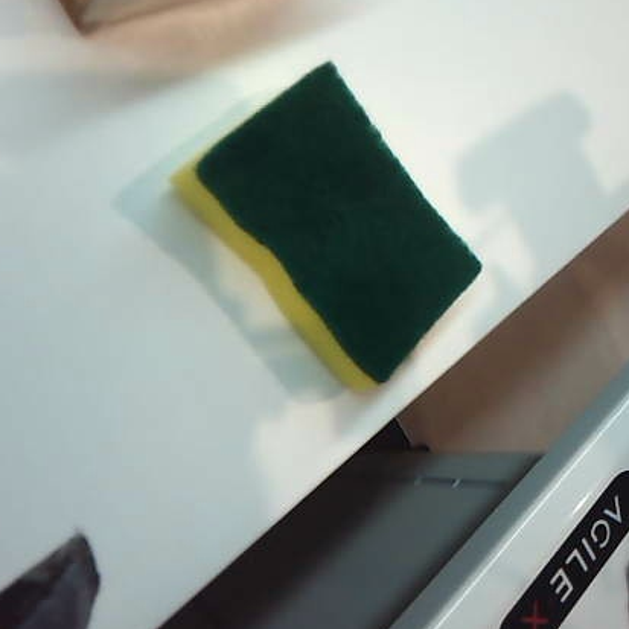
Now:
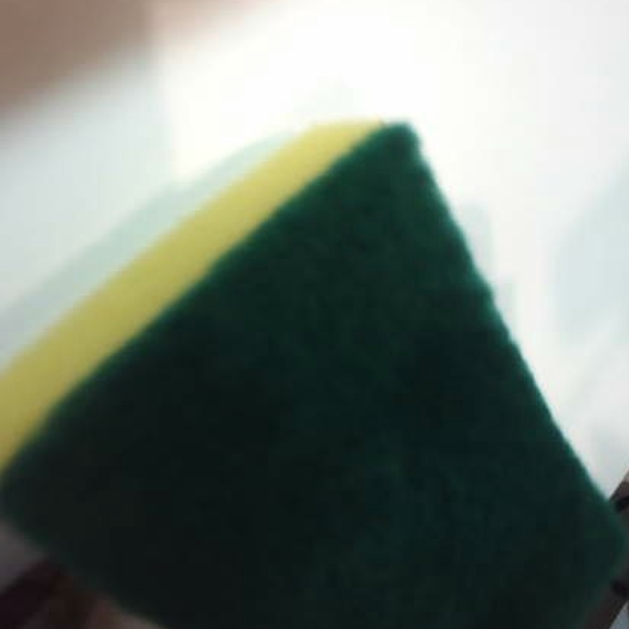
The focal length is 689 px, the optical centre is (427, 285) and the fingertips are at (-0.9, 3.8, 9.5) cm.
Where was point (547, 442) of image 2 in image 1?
[424, 209]
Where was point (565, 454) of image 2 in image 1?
[435, 216]
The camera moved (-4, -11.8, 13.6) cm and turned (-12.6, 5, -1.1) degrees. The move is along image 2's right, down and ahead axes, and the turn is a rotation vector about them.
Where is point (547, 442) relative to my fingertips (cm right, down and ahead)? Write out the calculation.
In image 1: (424, 209)
Lens distortion: small
Corrected for the turn = (424, 209) rotated by (12.6, -5, 1.1) degrees = (365, 48)
Disparity in y = 48 - 442 = -394 px
Pixels from centre = 48 - 285 = -237 px
Depth = (focal length * move down - pixels from centre * move ahead) / disparity = (689 * (-11.8) - (-237) * 13.6) / (-394) = (-8130.2 - (-3223.2)) / (-394) = -4907 / (-394) = 12.5 cm
Right of the camera = (x - centre x) * depth / focal length = (547 - 427) * 12.5 / 689 = 2.2 cm
Down from the camera = (y - centre y) * depth / focal length = (442 - 285) * 12.5 / 689 = 2.8 cm
Offset = (right, down, depth) - fingertips = (2.2, 2.8, 12.5) - (-0.9, 3.8, 9.5) = (3.1, -1.0, 3.0) cm
Would the fingertips close on that exact spot? no
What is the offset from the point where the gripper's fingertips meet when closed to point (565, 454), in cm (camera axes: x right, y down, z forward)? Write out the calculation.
In image 1: (435, 216)
Lens distortion: small
Corrected for the turn = (435, 216) rotated by (12.6, -5, 1.1) degrees = (376, 56)
Disparity in y = 56 - 454 = -398 px
Pixels from centre = 56 - 285 = -229 px
Depth = (focal length * move down - pixels from centre * move ahead) / disparity = (689 * (-11.8) - (-229) * 13.6) / (-398) = (-8130.2 - (-3114.4)) / (-398) = -5015.8 / (-398) = 12.6 cm
Right of the camera = (x - centre x) * depth / focal length = (565 - 427) * 12.6 / 689 = 2.5 cm
Down from the camera = (y - centre y) * depth / focal length = (454 - 285) * 12.6 / 689 = 3.1 cm
Offset = (right, down, depth) - fingertips = (2.5, 3.1, 12.6) - (-0.9, 3.8, 9.5) = (3.4, -0.7, 3.1) cm
Would the fingertips close on that exact spot? no
